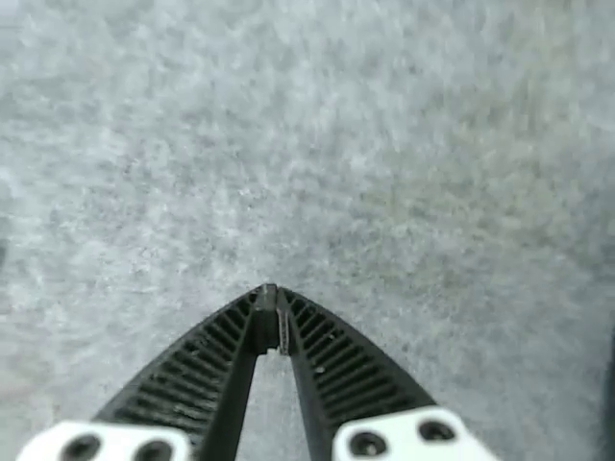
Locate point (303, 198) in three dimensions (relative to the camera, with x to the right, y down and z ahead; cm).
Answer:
(0.2, -0.9, 13.0)

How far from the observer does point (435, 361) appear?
0.463ft

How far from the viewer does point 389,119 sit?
0.411 ft

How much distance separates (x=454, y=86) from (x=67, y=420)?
6.32 inches

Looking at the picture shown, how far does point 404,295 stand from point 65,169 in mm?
109

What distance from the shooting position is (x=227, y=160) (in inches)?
5.04

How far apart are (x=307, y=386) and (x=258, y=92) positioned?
8.0 cm

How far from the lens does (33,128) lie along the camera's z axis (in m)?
0.127

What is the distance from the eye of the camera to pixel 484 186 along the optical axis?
0.425ft

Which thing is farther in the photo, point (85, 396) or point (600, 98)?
point (85, 396)

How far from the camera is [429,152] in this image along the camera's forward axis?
0.127 meters

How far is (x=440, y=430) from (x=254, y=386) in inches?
3.15

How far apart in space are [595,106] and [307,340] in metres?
0.104

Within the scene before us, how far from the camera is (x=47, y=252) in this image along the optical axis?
0.441 ft

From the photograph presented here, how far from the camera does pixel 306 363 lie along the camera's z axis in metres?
0.095

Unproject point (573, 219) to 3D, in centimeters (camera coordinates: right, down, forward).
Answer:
(8.3, -0.2, 13.1)

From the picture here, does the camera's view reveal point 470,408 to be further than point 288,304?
Yes

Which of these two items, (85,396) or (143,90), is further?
(85,396)

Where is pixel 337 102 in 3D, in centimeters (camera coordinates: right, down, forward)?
(1.1, -3.5, 12.4)

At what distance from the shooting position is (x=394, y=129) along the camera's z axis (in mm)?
126
